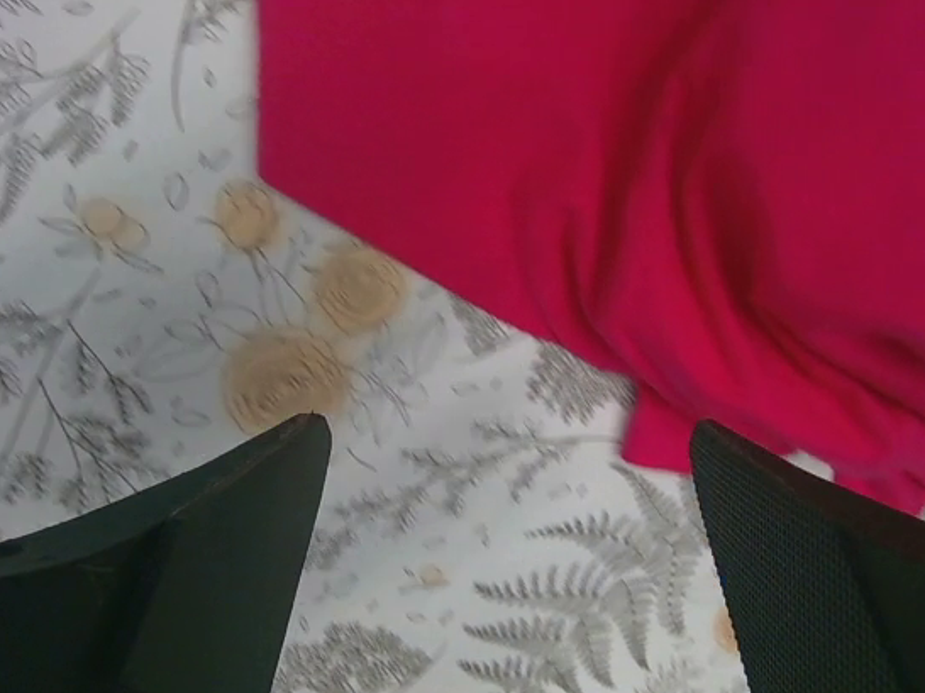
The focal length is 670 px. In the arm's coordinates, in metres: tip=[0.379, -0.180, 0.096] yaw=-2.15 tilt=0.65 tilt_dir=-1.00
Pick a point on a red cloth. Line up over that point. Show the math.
Red cloth: at (751, 171)
Spot straight below the gripper: (436, 337)
Error right in the image ≈ 0.080 m
Error up in the image ≈ 0.055 m
Image right, in the arm's axes = (cos(yaw), sin(yaw)) = (cos(-2.15), sin(-2.15)) = (-0.547, -0.837)
Image up, in the arm's axes = (-sin(yaw), cos(yaw)) = (0.837, -0.547)
Move = error right × image right + error up × image up = 0.080 × (-0.547, -0.837) + 0.055 × (0.837, -0.547) = (0.002, -0.097) m
Target = tip + move = (0.379, -0.180) + (0.002, -0.097) = (0.381, -0.277) m
Distance to move = √(0.002² + (-0.097)²) = 0.097 m
Lined up before moving (within 0.02 m)? 0.097 ≥ 0.02, so no
